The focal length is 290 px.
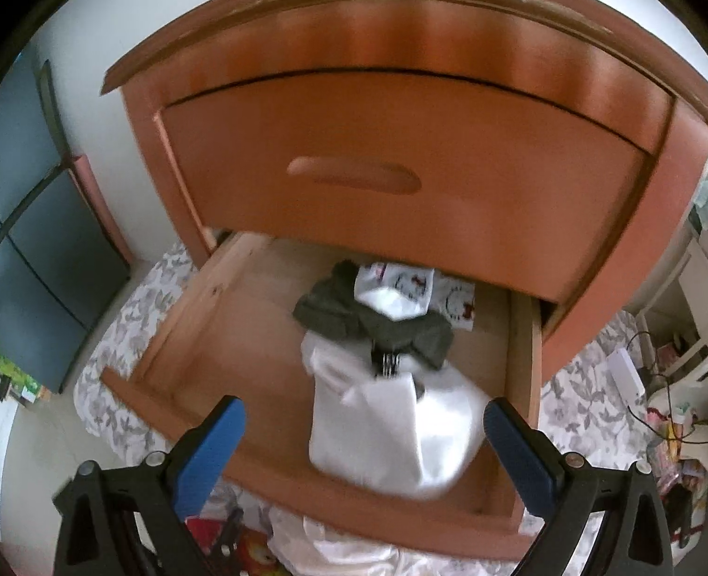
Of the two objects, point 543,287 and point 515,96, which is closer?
point 515,96

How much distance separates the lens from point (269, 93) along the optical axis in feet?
0.52

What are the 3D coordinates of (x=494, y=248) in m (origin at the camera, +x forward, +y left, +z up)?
(0.192, -0.102, 0.031)

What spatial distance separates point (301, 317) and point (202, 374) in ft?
0.44

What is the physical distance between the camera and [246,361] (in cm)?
29.0

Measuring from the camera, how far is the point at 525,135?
125 mm

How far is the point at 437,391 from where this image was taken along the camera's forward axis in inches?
7.88

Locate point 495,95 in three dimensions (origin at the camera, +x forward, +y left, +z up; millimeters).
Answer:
(116, -74, 107)

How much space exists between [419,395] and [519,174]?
0.16 meters

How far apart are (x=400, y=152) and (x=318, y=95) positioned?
65mm

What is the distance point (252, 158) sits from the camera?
208 millimetres

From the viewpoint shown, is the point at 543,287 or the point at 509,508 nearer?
the point at 509,508

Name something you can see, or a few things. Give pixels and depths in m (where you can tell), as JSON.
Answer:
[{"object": "folded white garment", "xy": [395, 433], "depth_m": 0.165}, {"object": "brown wooden nightstand", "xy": [404, 138], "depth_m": 0.159}, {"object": "dark cabinet", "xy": [35, 246]}]

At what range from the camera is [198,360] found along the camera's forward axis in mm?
289

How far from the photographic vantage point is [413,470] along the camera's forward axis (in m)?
0.15

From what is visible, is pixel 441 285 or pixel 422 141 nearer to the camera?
pixel 422 141

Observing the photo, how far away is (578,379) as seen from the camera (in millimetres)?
400

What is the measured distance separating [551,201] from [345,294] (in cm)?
20.8
